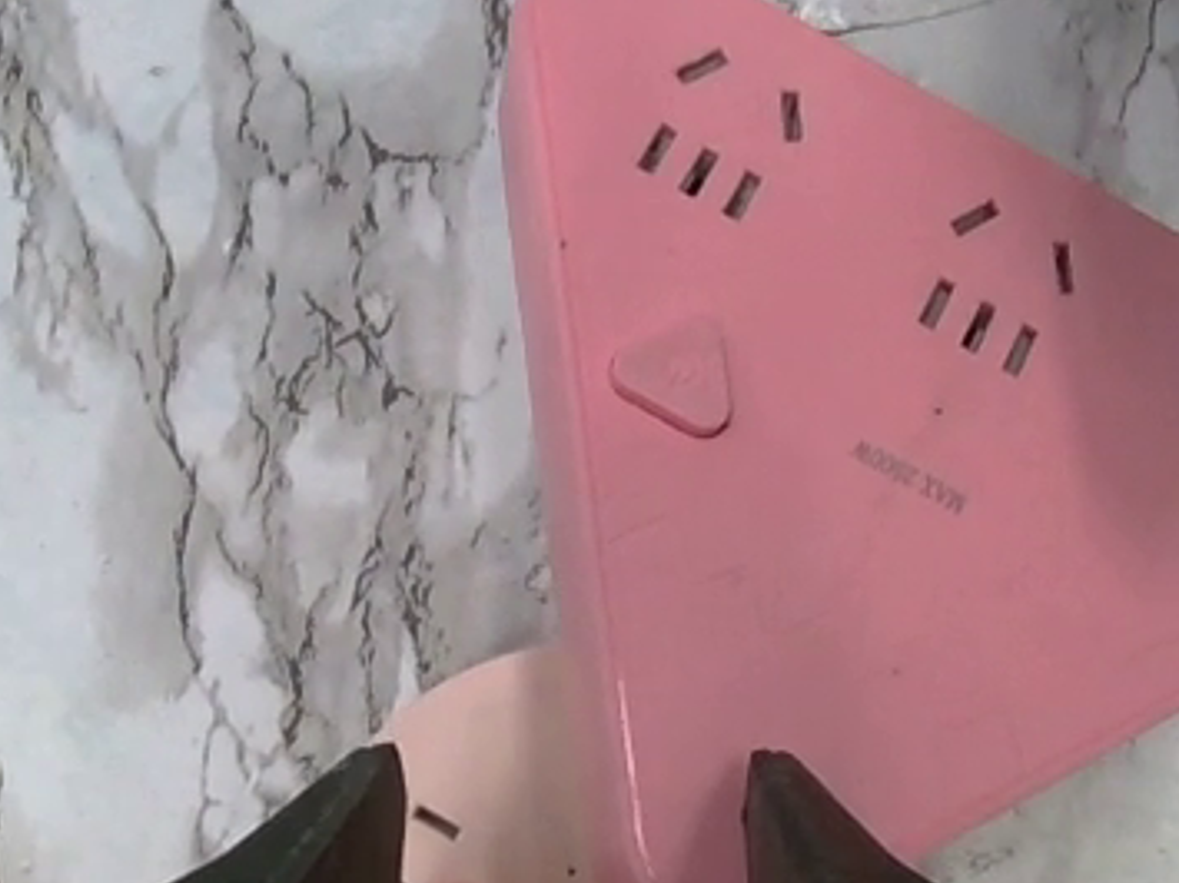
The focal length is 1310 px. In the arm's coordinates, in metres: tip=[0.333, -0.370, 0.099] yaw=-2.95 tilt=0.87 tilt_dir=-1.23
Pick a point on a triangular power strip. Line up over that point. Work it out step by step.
Triangular power strip: pixel (941, 469)
Where the gripper would land: (588, 772)
Gap right in the picture ≈ 0.043 m
Gap up in the picture ≈ 0.037 m
Picture right, in the arm's axes = (cos(yaw), sin(yaw)) = (cos(-2.95), sin(-2.95)) = (-0.982, -0.190)
Picture up, in the arm's axes = (-sin(yaw), cos(yaw)) = (0.190, -0.982)
Move = gap right × picture right + gap up × picture up = 0.043 × (-0.982, -0.190) + 0.037 × (0.190, -0.982) = (-0.035, -0.045) m
New position = tip + move = (0.333, -0.370) + (-0.035, -0.045) = (0.298, -0.415) m
Length of the move = √((-0.035)² + (-0.045)²) = 0.057 m
Already lined up (within 0.02 m)? 0.057 ≥ 0.02, so no
